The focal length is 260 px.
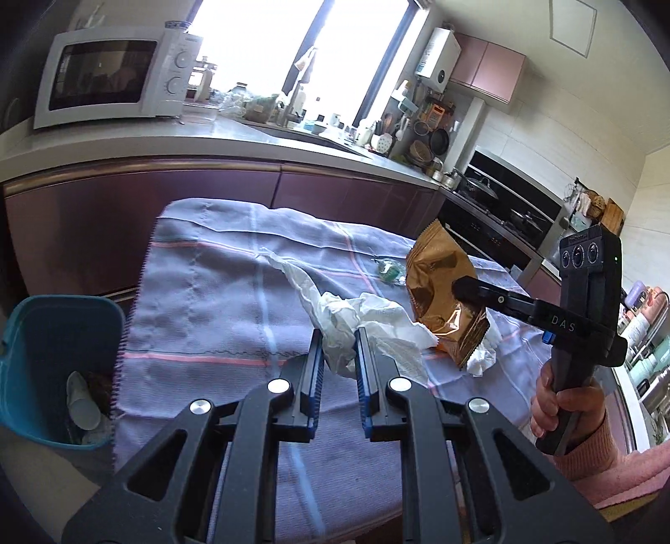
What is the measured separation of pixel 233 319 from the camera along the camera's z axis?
0.221 meters

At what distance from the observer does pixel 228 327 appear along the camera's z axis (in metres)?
0.210

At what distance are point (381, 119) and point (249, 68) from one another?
105.4 cm

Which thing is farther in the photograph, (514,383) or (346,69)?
(346,69)

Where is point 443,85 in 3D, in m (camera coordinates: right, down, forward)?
(0.889, -1.560, 1.624)

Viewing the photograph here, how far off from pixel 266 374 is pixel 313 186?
69.9 centimetres

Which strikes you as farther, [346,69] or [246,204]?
[346,69]

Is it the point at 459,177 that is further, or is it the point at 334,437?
the point at 459,177

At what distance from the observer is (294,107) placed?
42.13 inches

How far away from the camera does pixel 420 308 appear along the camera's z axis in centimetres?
20.5

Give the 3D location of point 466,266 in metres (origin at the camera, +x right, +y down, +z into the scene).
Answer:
(0.108, -0.003, 0.198)

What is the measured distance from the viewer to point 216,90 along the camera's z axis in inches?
32.74

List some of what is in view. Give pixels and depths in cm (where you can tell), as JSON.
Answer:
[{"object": "cloth-covered table", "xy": [210, 301], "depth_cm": 22.6}, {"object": "blue trash bin", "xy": [46, 360]}, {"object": "microwave", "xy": [113, 80]}, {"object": "stove", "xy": [503, 209], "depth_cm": 161.1}, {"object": "crumpled white tissue", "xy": [360, 318], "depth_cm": 13.0}]

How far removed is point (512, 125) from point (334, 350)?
8.251ft

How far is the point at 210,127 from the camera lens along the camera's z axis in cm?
55.2

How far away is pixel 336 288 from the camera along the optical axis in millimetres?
324

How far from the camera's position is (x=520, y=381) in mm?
309

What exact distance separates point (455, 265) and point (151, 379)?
0.256m
